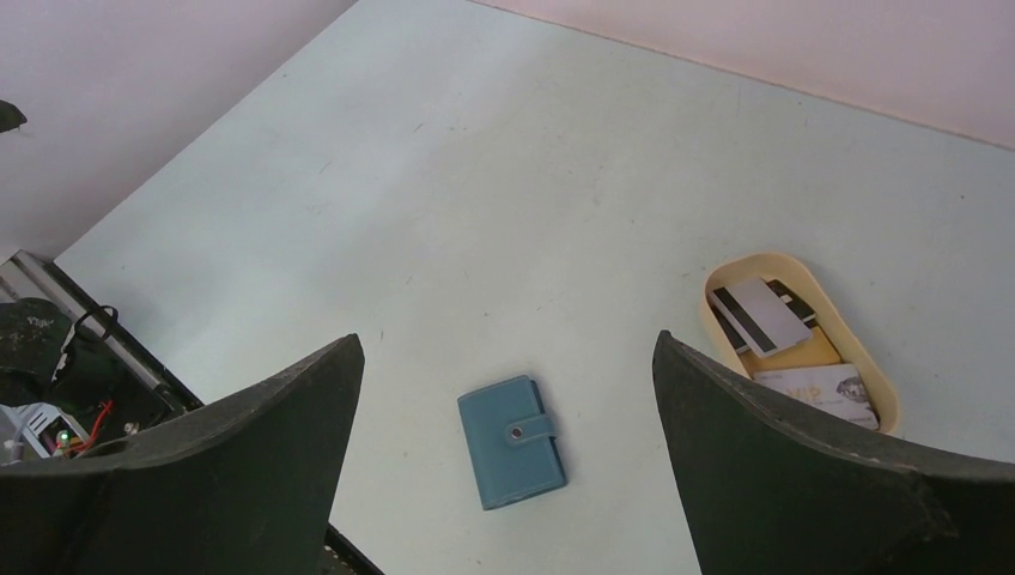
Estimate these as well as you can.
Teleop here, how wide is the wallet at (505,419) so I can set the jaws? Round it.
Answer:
About 8 centimeters
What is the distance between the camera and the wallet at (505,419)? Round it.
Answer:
About 47 centimeters
